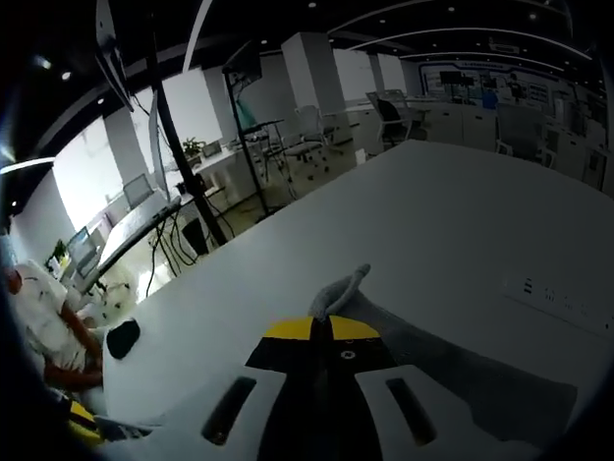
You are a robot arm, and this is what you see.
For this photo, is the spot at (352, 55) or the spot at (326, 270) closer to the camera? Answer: Looking at the spot at (352, 55) and the spot at (326, 270), the camera sits closer to the spot at (326, 270).
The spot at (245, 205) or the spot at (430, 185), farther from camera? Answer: Of the pair the spot at (245, 205) and the spot at (430, 185), the one farther out is the spot at (245, 205).
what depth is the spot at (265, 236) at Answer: From the lens, the spot at (265, 236) is about 0.40 m away.
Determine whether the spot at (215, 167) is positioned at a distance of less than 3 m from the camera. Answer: Yes.
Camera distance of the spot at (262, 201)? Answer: Looking through the camera, the spot at (262, 201) is about 1.74 m away.
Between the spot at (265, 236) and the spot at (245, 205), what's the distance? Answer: The estimated distance from the spot at (245, 205) to the spot at (265, 236) is 2.32 m.
